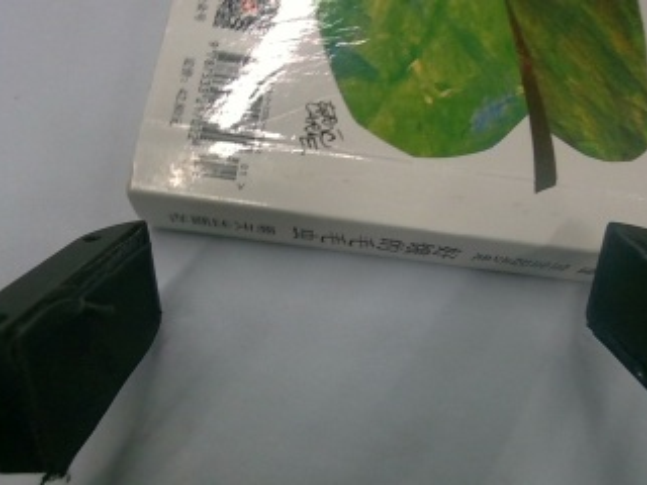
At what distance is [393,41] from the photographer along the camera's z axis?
101 mm

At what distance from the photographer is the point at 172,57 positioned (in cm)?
11.0

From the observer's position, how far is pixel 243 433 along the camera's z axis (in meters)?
0.093

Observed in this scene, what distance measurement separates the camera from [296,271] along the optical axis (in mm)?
108

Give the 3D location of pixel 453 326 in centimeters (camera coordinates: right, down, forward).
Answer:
(3.1, 2.0, 10.3)

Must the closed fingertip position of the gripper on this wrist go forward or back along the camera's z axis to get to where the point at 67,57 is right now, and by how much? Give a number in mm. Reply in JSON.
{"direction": "forward", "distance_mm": 21}

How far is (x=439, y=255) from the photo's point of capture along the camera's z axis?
105 millimetres

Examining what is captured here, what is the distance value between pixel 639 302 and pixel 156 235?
10.2cm

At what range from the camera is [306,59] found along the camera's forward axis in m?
0.106

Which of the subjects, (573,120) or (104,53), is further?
(104,53)

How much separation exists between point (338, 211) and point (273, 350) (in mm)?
35

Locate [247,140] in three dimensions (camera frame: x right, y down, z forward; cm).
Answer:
(-1.7, -2.4, 10.3)

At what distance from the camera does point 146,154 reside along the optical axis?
100mm

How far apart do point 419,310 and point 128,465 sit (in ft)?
0.230

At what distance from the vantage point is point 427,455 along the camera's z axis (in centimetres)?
9.2

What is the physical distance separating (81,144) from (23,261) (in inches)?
1.34

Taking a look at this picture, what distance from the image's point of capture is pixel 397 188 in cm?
9.9

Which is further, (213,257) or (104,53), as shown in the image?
(104,53)

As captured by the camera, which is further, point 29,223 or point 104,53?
point 104,53

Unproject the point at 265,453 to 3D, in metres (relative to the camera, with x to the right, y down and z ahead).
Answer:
(-0.012, 0.044, 0.091)

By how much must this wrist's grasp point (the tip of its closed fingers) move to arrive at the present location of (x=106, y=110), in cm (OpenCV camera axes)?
(-7.6, -3.9, 1.3)

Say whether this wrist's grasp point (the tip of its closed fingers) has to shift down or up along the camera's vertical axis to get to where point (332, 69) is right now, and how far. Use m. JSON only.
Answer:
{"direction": "up", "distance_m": 0.041}

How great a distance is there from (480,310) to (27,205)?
115mm

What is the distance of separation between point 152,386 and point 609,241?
3.74 inches

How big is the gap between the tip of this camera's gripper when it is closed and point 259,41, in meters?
0.062
